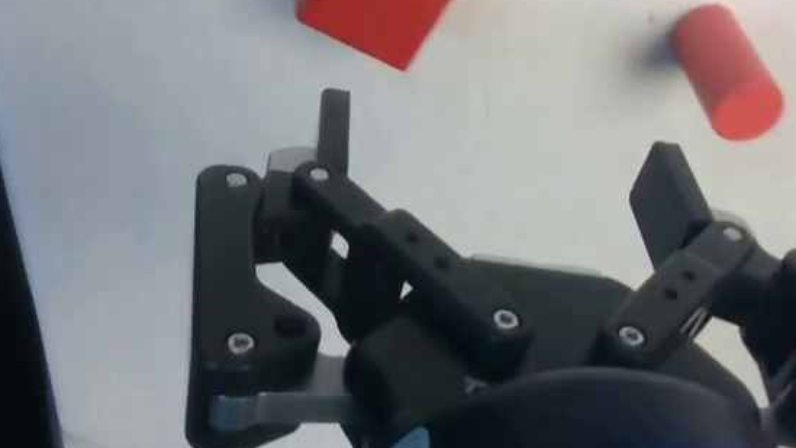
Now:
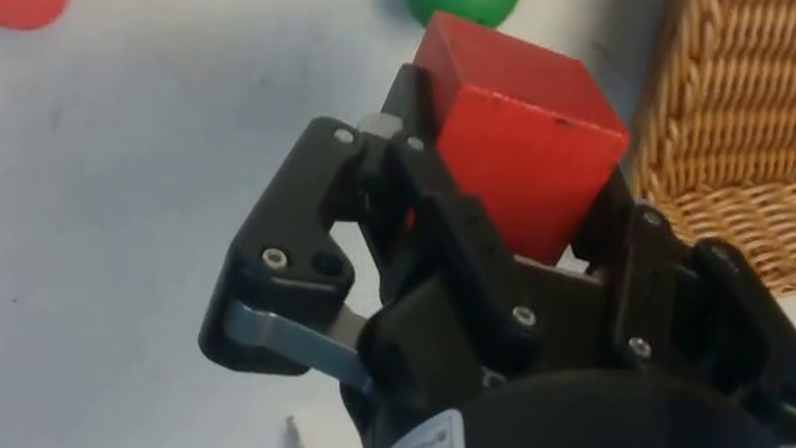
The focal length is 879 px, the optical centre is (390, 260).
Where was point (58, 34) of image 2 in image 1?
[664, 116]
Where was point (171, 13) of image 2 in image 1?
hidden
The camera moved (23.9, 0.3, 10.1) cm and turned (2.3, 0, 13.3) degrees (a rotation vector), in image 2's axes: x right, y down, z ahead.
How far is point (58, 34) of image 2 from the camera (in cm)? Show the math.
Match in image 1: (664, 116)
Lens distortion: small
Corrected for the turn = (664, 116) rotated by (-2.3, 0, -13.3) degrees = (626, 93)
Disparity in x = 626 - 58 = 568 px
Pixels from centre = 626 - 390 = 236 px
Depth = (focal length * move right - pixels from centre * move ahead) / disparity = (879 * 23.9 - 236 * 10.1) / 568 = (21008.1 - 2383.6) / 568 = 18624.5 / 568 = 32.8 cm
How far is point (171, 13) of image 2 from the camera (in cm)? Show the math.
Match in image 1: hidden, so can't triangulate
Depth ~ 33.6 cm
